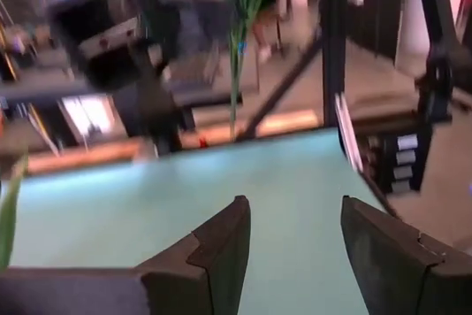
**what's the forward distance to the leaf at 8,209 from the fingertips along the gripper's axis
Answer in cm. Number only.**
7

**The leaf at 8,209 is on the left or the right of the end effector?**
left

